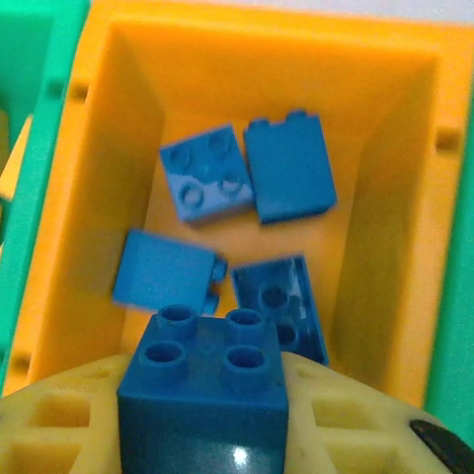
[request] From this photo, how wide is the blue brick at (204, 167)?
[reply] 1.2 in
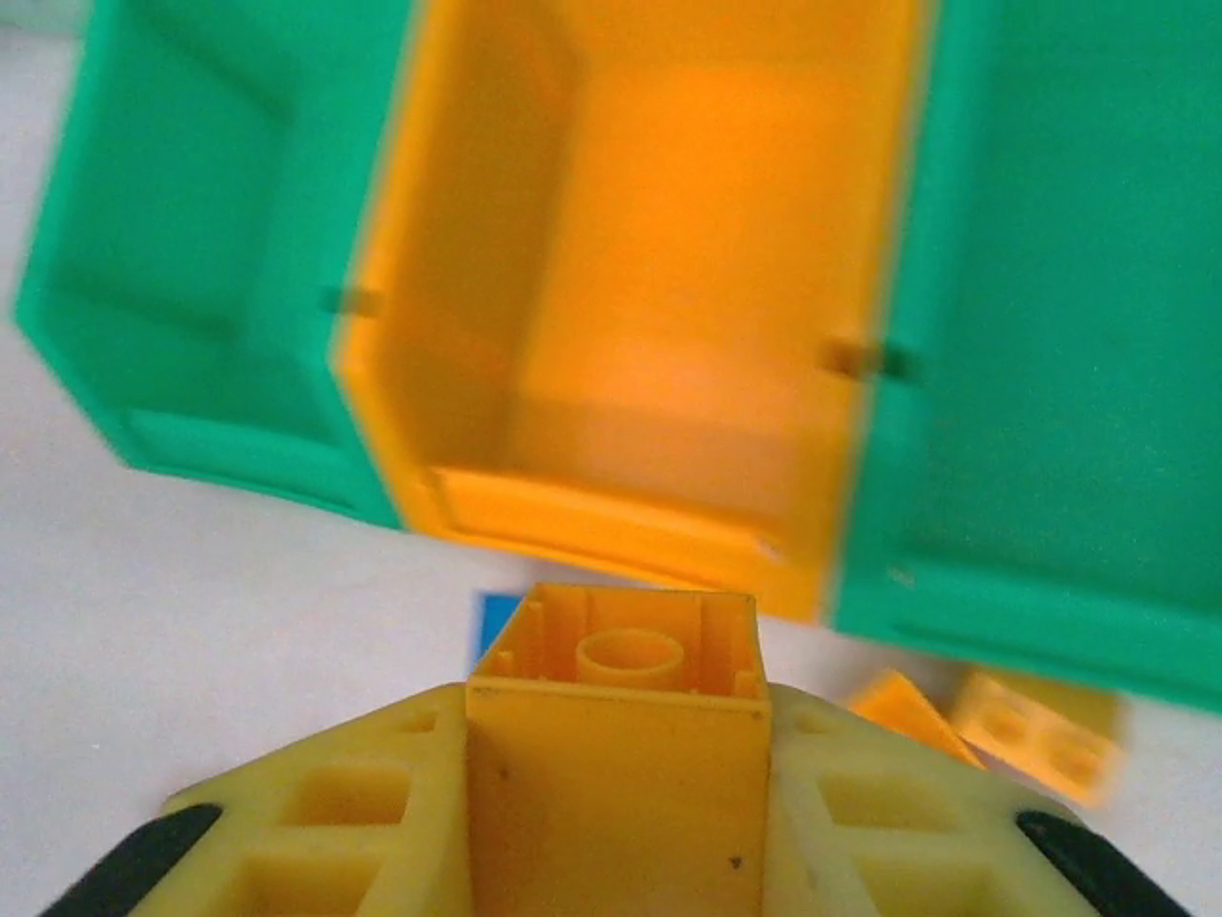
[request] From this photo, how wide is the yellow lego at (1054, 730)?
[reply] 0.9 in
